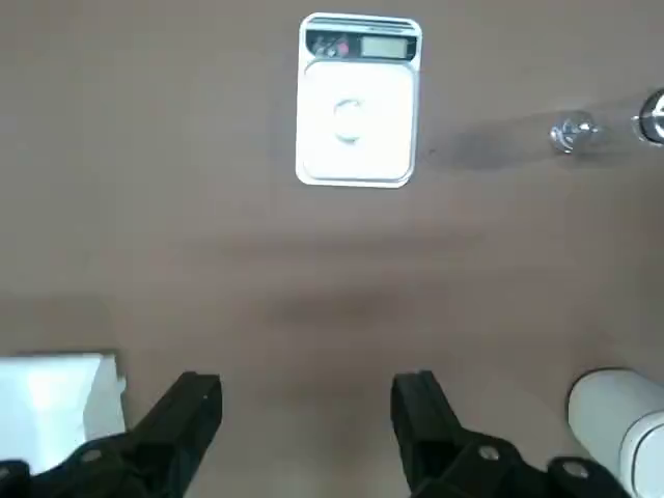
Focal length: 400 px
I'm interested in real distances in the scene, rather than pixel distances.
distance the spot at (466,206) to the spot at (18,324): 25.8 in
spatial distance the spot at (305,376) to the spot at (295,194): 10.5 in
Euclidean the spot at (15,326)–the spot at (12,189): 7.7 in
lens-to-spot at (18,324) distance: 22.3 in
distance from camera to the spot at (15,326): 22.3 in
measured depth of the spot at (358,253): 22.2 in
